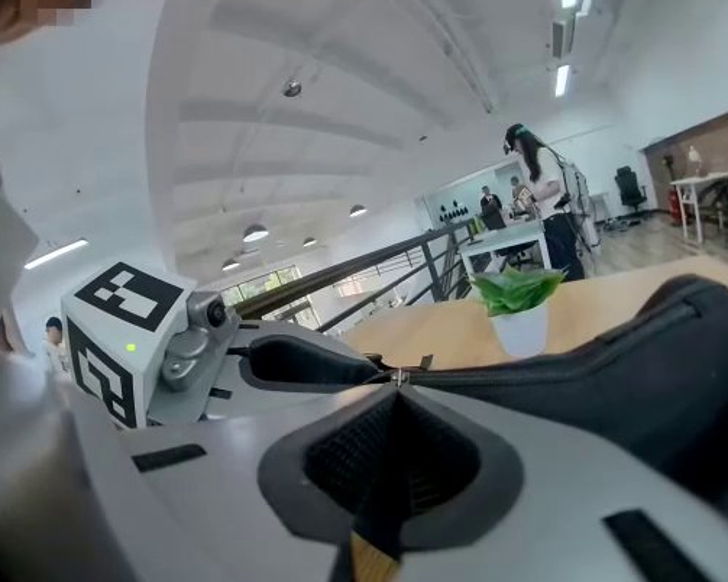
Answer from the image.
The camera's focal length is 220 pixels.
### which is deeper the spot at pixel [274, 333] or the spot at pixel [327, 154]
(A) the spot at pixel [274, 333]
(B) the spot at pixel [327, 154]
B

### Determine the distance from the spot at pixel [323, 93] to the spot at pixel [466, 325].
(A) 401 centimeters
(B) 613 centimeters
A

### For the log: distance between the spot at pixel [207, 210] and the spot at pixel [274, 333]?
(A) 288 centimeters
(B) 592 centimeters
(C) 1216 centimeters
B

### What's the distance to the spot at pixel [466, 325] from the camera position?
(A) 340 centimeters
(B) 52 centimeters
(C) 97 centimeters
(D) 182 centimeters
B

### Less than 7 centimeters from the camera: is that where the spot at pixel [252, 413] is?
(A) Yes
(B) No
B

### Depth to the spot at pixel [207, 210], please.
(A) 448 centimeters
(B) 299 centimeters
A

